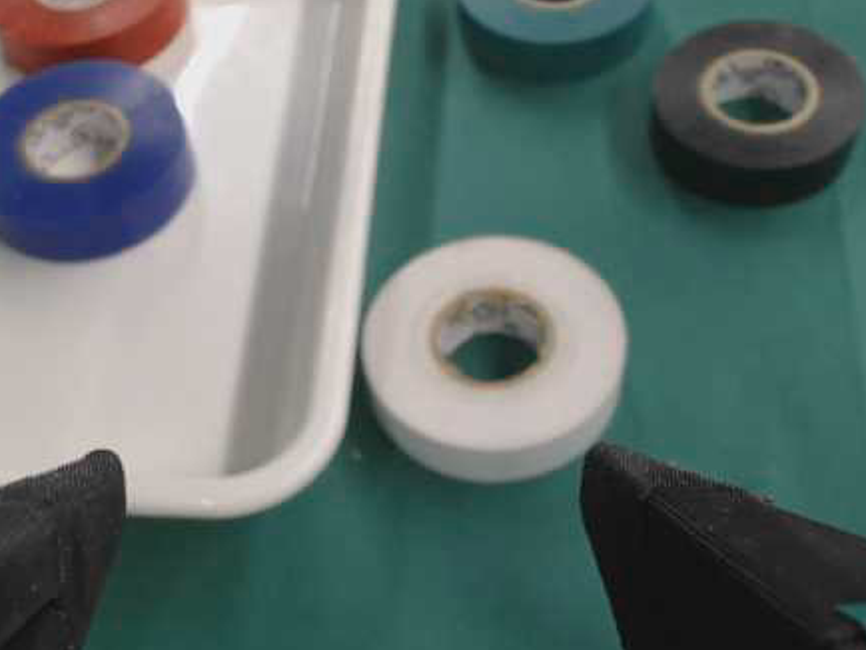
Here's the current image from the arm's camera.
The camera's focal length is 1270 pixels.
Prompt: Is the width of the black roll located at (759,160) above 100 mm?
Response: No

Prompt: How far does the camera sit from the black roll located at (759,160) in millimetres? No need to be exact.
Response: 395 mm

